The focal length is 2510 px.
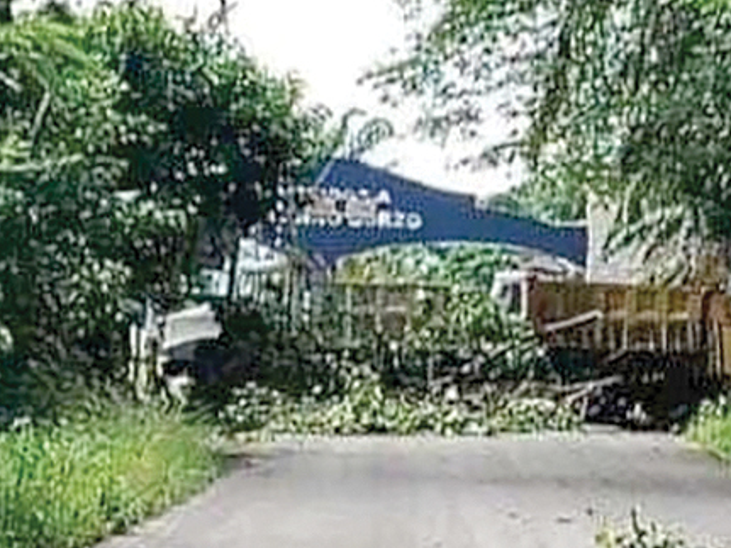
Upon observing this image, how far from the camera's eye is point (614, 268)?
51.3 meters

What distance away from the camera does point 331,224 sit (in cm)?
4683

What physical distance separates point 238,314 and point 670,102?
36.6 ft

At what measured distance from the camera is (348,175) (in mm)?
63813

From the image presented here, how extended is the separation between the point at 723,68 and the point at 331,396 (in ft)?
40.3

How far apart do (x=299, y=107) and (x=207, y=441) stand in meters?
5.60

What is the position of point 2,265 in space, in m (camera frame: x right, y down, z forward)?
(-2.91, -0.06, 20.29)

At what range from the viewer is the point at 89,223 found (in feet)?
69.5

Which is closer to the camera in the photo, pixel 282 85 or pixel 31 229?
pixel 31 229

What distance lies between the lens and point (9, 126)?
772 inches

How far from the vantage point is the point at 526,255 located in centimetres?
5509

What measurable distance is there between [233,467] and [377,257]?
1928 centimetres

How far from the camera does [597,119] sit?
88.6 ft

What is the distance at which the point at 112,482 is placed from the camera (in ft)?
55.1

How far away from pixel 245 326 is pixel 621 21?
9964mm

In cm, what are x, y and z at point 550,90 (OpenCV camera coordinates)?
(203, -201, 2760)

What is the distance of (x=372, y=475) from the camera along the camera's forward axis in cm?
2284

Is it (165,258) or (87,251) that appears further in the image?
(165,258)

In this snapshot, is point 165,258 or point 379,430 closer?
point 165,258

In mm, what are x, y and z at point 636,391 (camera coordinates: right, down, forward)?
(4009, 1724, 36893)

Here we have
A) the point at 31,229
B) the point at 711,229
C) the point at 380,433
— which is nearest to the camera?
the point at 31,229

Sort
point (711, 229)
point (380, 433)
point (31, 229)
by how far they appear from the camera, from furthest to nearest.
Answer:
point (380, 433)
point (711, 229)
point (31, 229)

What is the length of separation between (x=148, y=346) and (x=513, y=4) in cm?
538
